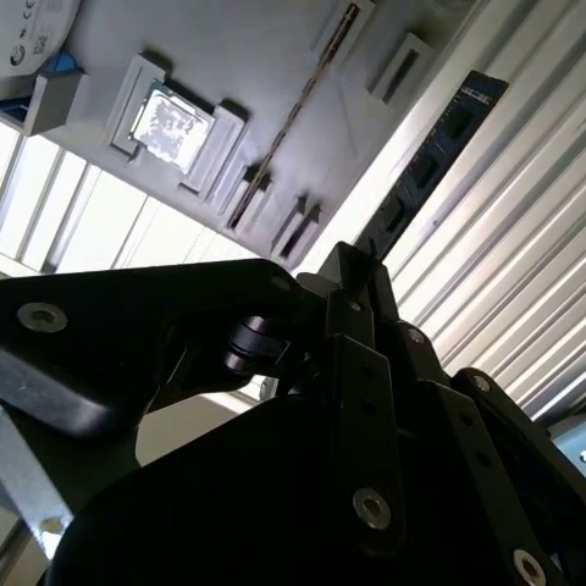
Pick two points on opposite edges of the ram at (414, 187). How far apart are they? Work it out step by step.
Actual span ~ 5.8 cm
Endpoints: (370, 253), (490, 77)
Span in pixels = sqrt((490 - 370)**2 + (253 - 77)**2) = 213 px
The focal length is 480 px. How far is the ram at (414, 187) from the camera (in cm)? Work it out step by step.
Depth = focal length * actual span / span in pixels = 480 * 5.8 / 213 = 13.1 cm
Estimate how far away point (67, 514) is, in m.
0.061
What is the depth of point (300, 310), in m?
0.110
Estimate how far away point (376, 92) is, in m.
0.269
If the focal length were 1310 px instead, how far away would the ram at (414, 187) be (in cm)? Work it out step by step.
Depth = focal length * actual span / span in pixels = 1310 * 5.8 / 213 = 35.7 cm
